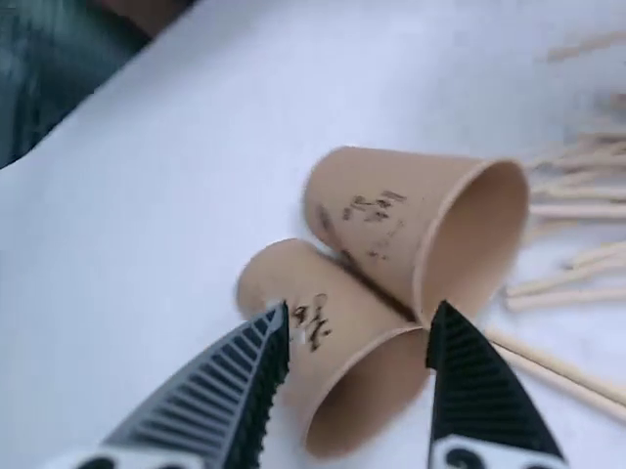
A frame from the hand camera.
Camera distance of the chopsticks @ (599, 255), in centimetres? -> About 19.3 centimetres
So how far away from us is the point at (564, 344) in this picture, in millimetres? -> About 191 millimetres
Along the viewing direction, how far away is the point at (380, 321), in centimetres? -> About 17.1 centimetres
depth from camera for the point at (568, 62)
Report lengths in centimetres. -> About 22.5 centimetres
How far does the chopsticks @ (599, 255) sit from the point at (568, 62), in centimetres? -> About 10.2 centimetres
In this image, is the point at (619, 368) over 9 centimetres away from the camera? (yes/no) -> Yes
